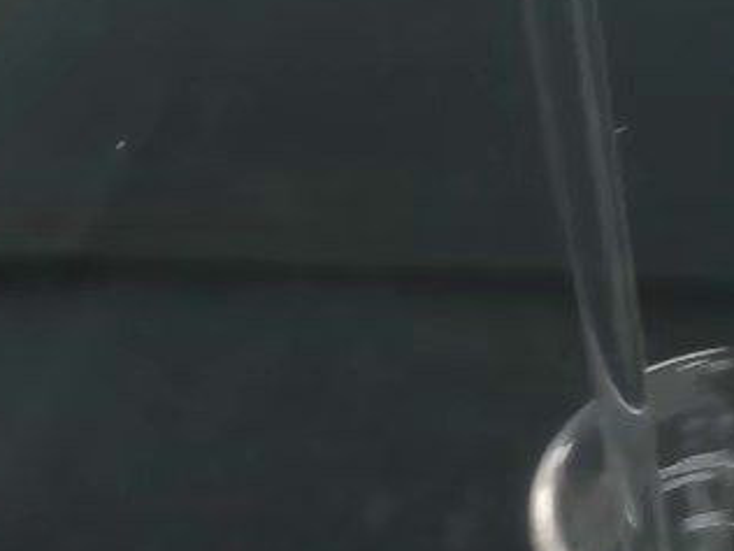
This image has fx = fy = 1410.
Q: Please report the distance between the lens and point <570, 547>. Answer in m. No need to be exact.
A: 0.23 meters
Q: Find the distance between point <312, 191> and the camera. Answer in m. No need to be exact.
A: 0.47 meters
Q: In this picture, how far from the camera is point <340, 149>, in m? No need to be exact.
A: 0.48 meters
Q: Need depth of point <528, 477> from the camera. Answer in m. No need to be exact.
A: 0.36 meters
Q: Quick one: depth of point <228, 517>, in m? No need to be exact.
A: 0.37 meters
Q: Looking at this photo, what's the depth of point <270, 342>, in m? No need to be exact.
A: 0.42 meters
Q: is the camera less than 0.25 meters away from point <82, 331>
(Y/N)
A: N
